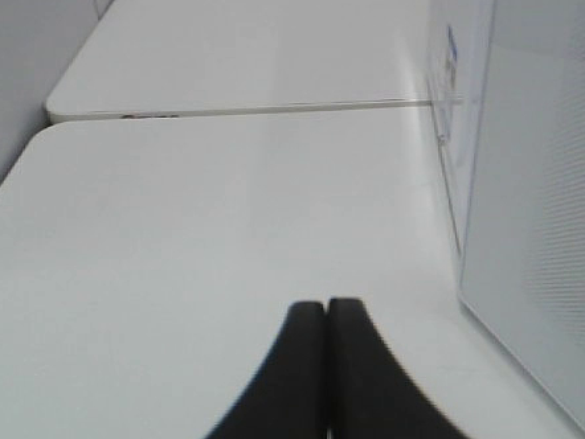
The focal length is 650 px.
(1) Looking at this photo, what's the depth of the surface at x=115, y=31?
Solution: About 718 millimetres.
(2) How much further from the camera does the surface at x=46, y=1 appear to be than the surface at x=569, y=169?
Solution: By about 357 millimetres.
(3) How far does the surface at x=236, y=78 sit from the surface at x=175, y=94?
Solution: About 59 millimetres, straight-line.
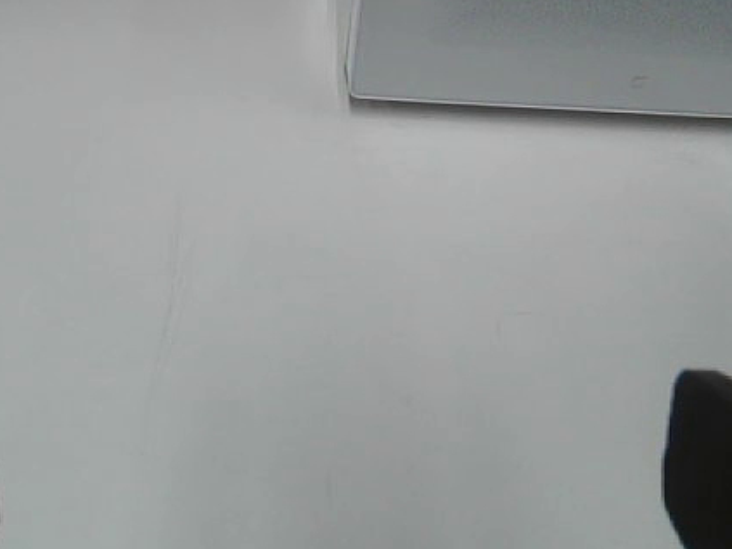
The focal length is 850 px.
(4) Looking at this photo, what's the depth of the white table @ x=305, y=295?
Solution: About 449 millimetres.
(5) How far does the surface at x=601, y=269 sit from the white table @ x=305, y=295?
Solution: About 165 millimetres, straight-line.
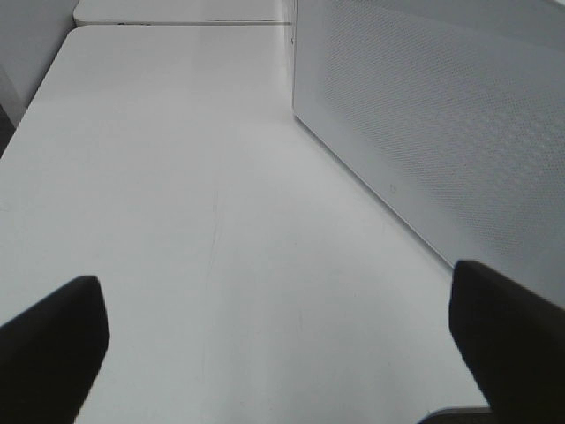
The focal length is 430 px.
(6) Looking at this photo, what's the depth of the microwave @ x=424, y=133?
Solution: About 364 millimetres.
(7) How far does the microwave @ x=424, y=133 sit from the surface at x=36, y=405?
Solution: About 335 millimetres, straight-line.
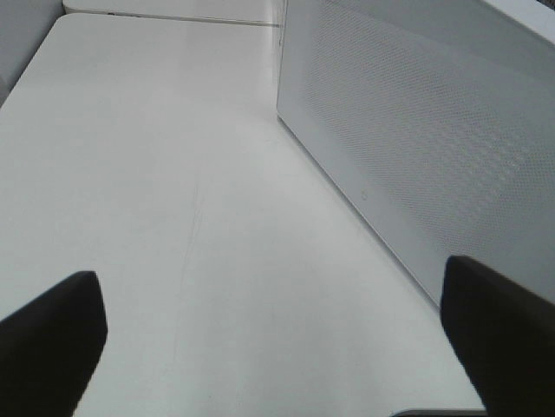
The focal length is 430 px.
(8) Looking at this photo, what's the depth of the perforated white panel @ x=434, y=148?
Solution: About 330 millimetres.
(9) How far does the perforated white panel @ x=434, y=148 sit from the surface at x=288, y=76?
Solution: About 214 millimetres, straight-line.
